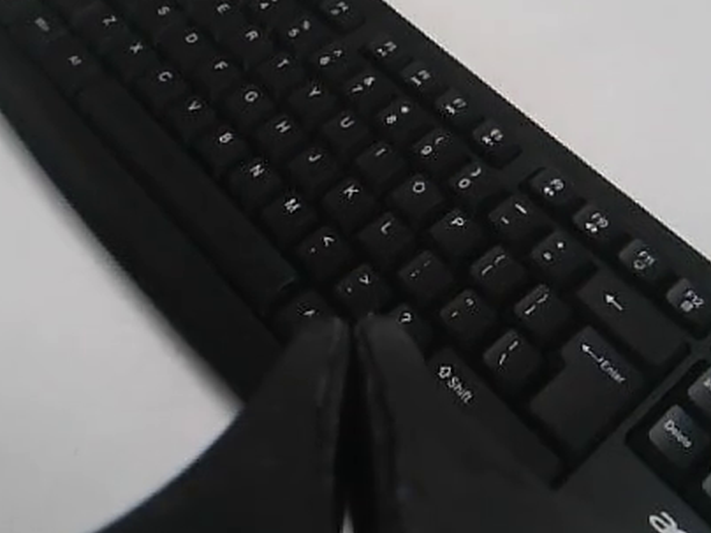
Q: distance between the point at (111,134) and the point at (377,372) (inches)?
~9.2 in

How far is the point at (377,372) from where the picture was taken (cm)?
~9.9 cm

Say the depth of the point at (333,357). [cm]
~10.2 cm

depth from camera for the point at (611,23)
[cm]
~37.7 cm

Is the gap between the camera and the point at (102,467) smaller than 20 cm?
no

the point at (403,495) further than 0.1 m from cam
no

